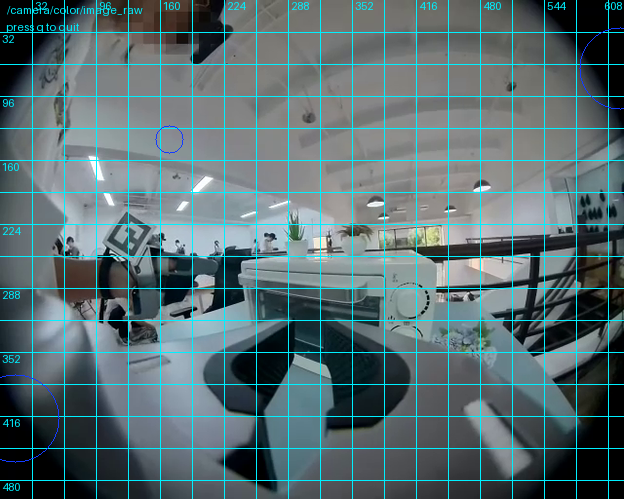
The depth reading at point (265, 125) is 7.5 ft.
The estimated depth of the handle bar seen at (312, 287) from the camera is 0.7 ft.
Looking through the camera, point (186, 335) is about 1.3 ft away.
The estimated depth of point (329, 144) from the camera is 10.4 ft.
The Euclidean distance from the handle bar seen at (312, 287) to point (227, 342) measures 0.5 ft.
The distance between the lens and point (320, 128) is 8.6 ft.
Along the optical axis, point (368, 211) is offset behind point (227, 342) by 18.0 ft.
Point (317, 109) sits 7.2 ft from the camera.
